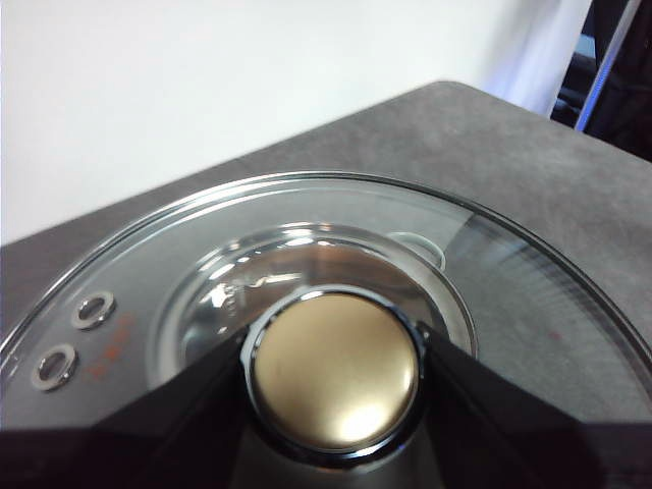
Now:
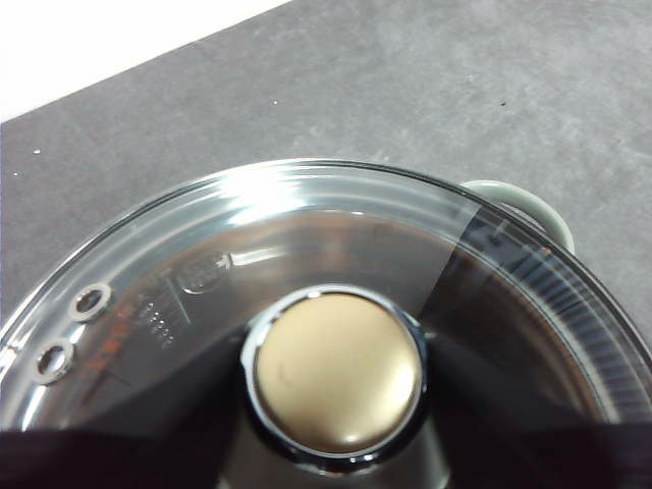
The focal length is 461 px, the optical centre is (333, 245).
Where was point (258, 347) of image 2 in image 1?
moved
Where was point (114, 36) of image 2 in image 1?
[183, 154]
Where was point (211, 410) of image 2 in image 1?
on the gripper
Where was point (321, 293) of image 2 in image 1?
moved
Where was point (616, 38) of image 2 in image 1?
[520, 158]
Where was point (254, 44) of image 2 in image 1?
[272, 160]
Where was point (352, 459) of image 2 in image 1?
moved
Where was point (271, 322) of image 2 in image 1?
moved
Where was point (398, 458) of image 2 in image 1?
on the gripper
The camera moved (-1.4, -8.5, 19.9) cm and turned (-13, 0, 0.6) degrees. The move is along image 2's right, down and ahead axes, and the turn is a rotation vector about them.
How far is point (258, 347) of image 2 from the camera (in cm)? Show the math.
Same point in image 1: it moved, so can't triangulate
Estimated depth ~ 10.4 cm
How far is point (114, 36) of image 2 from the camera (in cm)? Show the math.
Same point in image 1: (183, 154)
Lens distortion: small
With the camera's turn undone = (183, 154) rotated by (13, 0, -0.6) degrees = (170, 40)
Disparity in x = 170 - 114 = 56 px
Pixels from centre = 170 - 333 = -163 px
Depth = (focal length * move right - pixels from centre * move ahead) / disparity = (461 * (-1.4) - (-163) * 19.9) / 56 = (-645.4 - (-3243.7)) / 56 = 2598.3 / 56 = 46.4 cm
